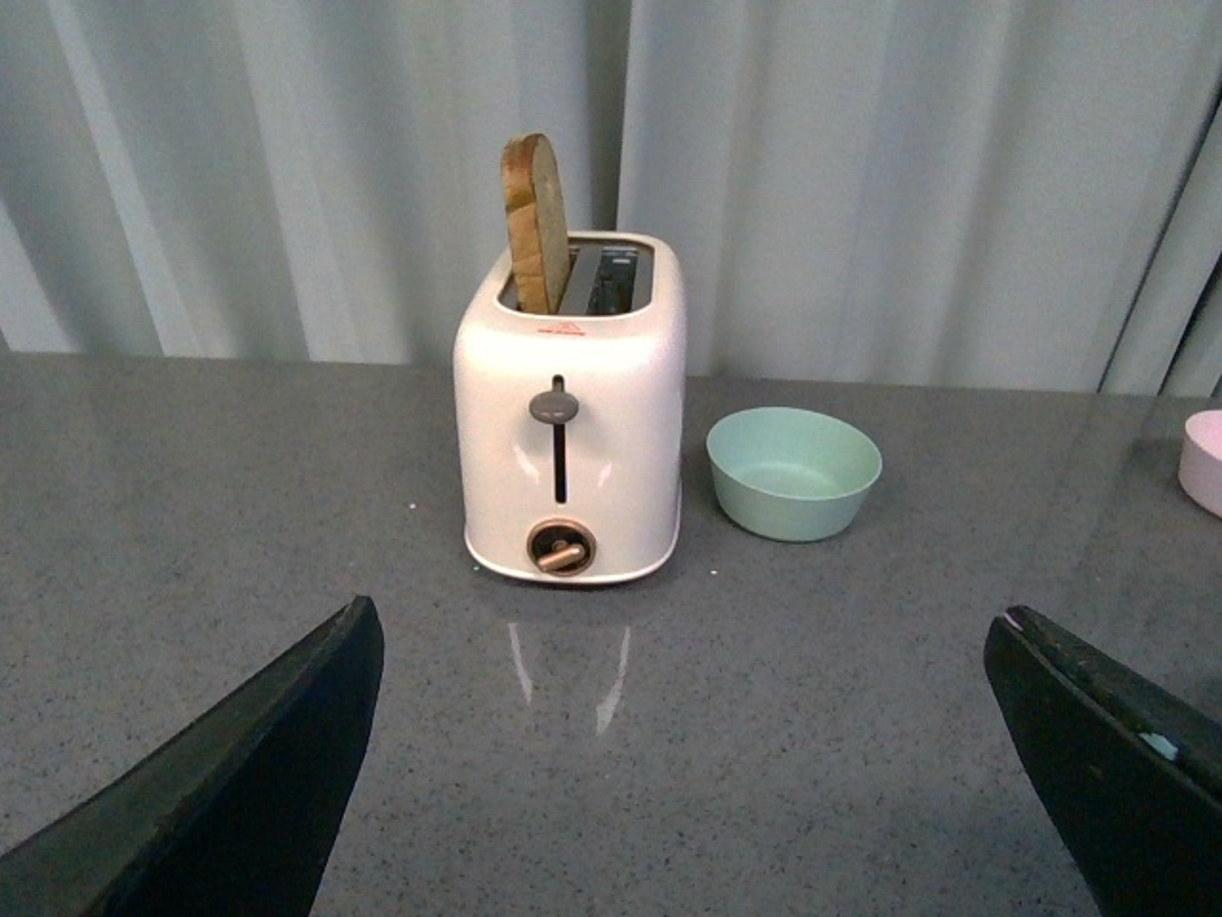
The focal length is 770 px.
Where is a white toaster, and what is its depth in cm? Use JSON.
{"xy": [569, 430], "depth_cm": 39.5}
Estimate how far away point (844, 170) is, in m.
0.625
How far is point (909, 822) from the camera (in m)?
0.340
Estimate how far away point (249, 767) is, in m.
0.070
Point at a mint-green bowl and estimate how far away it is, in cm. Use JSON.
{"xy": [793, 472], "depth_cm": 57.9}
